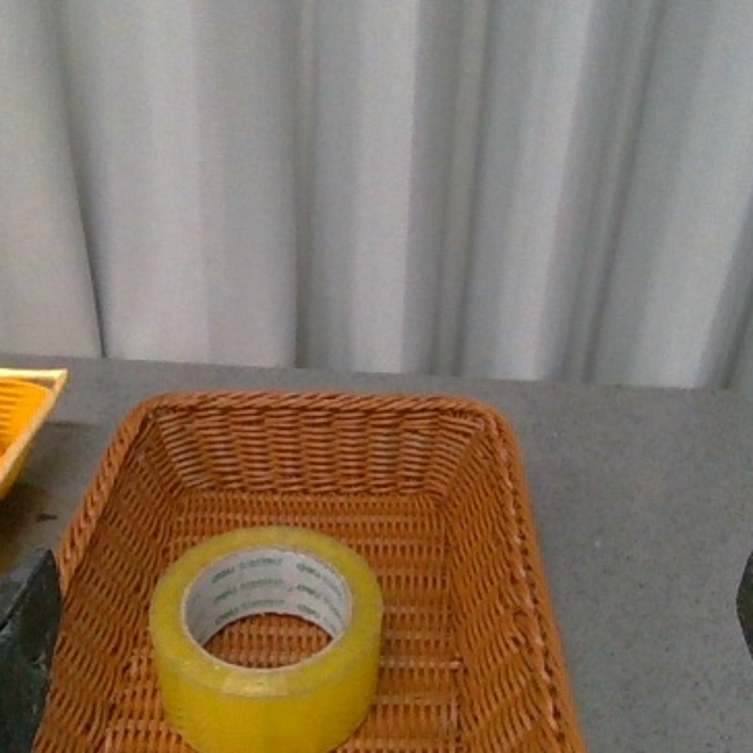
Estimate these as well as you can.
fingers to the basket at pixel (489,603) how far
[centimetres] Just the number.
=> 34.5
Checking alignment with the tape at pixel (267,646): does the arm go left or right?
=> left
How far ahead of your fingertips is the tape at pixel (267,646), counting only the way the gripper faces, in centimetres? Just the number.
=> 23.3
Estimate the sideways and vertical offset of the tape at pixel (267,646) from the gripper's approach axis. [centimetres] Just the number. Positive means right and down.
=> -3.4, 26.9
